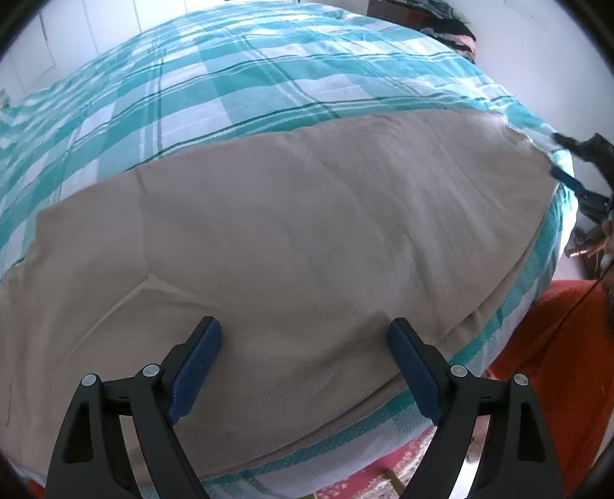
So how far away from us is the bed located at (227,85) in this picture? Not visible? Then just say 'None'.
~262 mm
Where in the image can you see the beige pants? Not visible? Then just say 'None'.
(291,231)
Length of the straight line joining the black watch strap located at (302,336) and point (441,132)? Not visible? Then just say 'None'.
None
